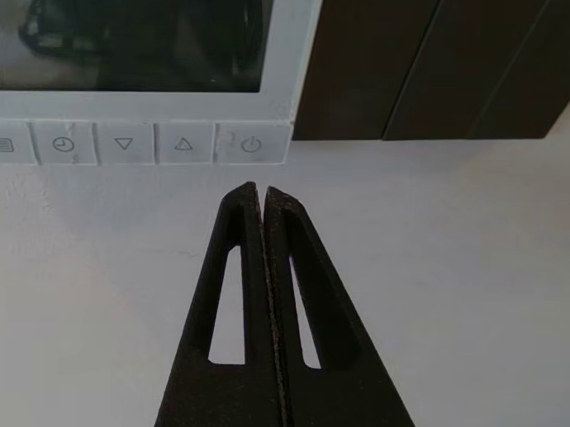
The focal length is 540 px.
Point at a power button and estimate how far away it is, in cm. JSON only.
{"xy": [252, 144], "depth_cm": 14.6}
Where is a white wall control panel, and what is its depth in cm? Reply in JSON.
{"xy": [299, 15], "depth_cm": 11.8}
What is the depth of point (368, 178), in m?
0.18
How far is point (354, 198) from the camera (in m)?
0.19
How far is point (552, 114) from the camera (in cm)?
15.8
